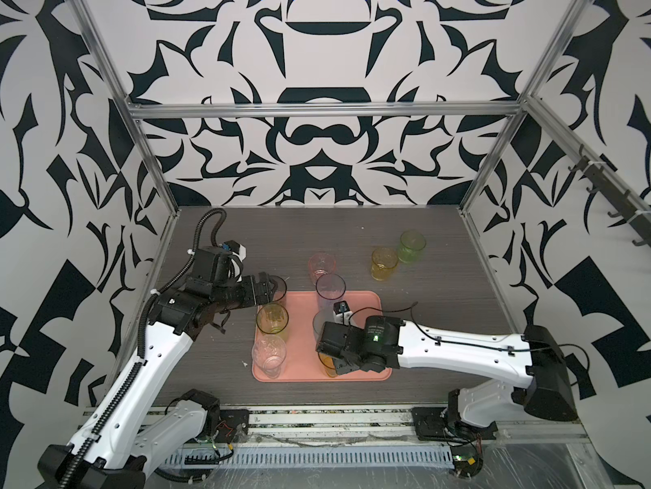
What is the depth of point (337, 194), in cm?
125.0
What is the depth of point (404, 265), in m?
1.08
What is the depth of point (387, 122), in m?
1.02
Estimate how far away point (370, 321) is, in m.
0.54
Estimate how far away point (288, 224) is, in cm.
127.7
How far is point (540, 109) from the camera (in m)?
0.87
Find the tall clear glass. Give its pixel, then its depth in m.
(269, 356), 0.850 m
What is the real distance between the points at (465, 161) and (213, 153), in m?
0.92
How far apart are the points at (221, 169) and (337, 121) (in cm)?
46.7
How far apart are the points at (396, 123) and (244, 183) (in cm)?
59.4
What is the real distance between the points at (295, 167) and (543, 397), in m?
0.94
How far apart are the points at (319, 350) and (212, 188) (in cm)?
84.9
